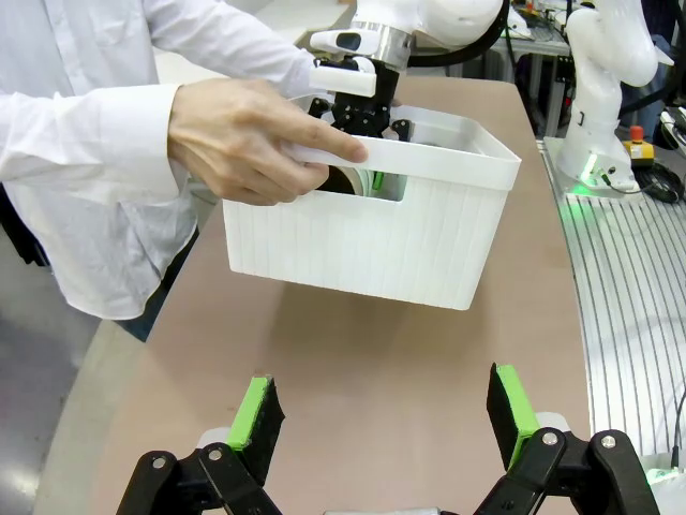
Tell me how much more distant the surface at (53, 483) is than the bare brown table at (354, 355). 26.2 inches
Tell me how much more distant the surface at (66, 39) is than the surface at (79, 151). 3.8 inches
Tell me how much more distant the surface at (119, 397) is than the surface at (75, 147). 44.3 inches
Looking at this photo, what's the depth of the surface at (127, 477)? 15.2 inches
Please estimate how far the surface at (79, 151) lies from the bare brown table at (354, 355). 14.7 inches
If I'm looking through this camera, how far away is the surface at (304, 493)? 14.5 inches
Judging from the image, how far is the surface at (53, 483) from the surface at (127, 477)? 55.1 inches
